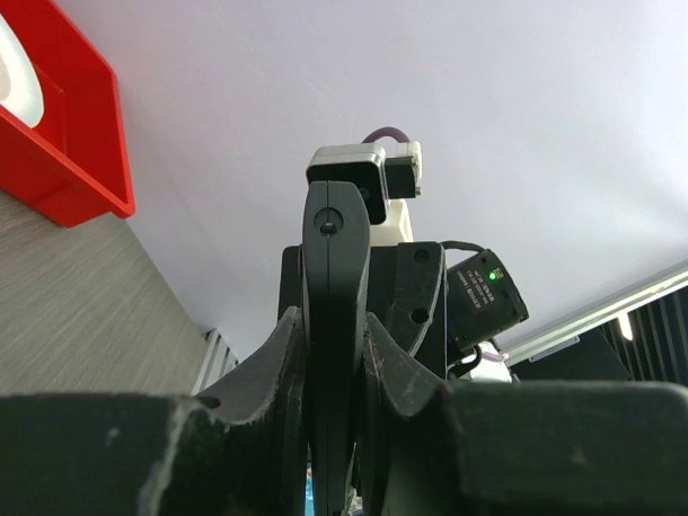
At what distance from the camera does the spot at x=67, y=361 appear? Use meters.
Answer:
It's 0.407 m away.
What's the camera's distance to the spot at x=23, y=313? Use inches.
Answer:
About 15.1 in.
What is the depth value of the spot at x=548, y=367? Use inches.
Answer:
About 37.7 in.
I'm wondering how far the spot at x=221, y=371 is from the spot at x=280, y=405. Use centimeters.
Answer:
The distance is about 69.6 cm.
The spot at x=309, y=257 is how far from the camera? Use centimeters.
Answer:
Its depth is about 9.0 cm.
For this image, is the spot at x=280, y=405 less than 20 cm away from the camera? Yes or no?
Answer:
Yes.
